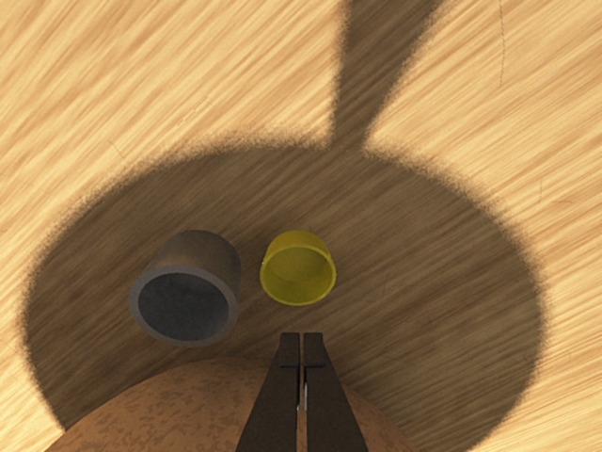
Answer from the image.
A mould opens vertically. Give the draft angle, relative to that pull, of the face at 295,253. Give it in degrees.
90
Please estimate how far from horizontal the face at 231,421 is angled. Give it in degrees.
73
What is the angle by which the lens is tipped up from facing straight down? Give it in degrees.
29
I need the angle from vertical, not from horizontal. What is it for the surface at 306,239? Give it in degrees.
7
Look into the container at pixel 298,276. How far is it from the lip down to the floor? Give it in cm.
1.4
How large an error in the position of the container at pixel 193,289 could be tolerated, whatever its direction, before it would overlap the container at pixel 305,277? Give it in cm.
1.0
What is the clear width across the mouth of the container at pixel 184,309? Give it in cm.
3.7
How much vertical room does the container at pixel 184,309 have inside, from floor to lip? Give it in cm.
2.7
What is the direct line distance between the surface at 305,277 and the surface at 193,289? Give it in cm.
5.6
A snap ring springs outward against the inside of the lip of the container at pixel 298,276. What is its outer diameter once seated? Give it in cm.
3.2
